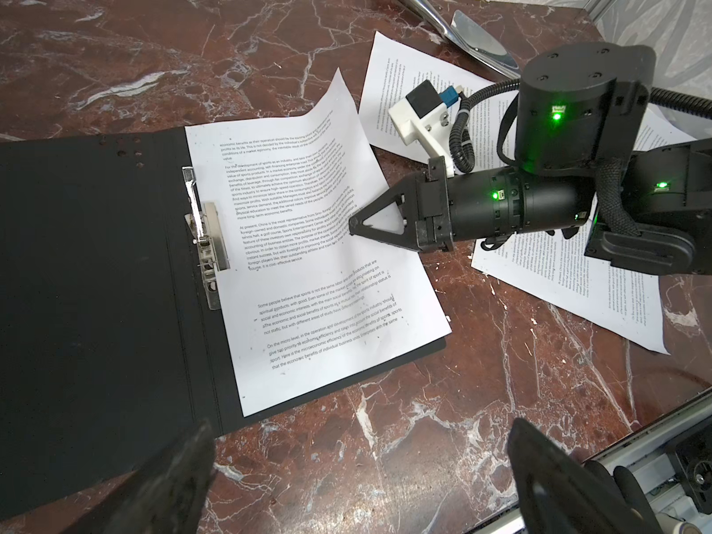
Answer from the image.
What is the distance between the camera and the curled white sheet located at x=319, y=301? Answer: 316mm
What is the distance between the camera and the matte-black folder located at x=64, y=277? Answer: 272mm
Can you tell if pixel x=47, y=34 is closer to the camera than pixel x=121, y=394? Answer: no
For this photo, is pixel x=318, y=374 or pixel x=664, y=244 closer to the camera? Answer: pixel x=664, y=244
